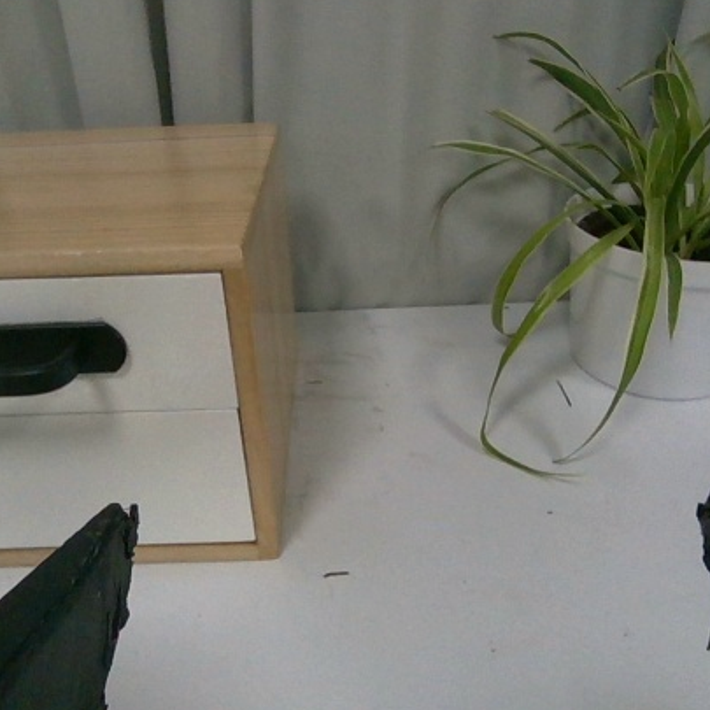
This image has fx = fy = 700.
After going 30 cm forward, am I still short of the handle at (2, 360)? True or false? False
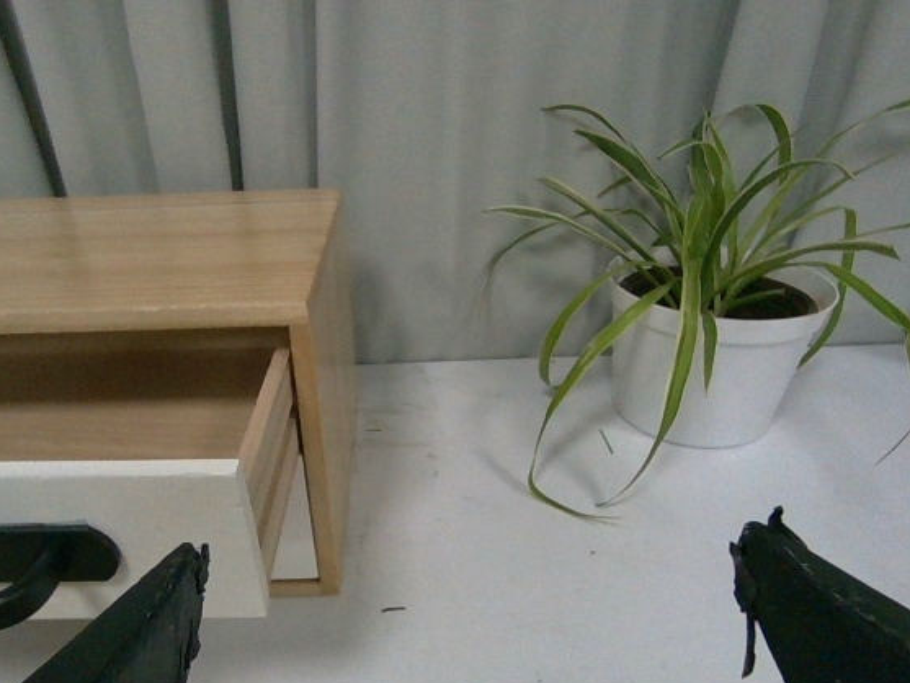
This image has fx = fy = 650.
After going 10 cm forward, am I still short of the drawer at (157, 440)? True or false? True
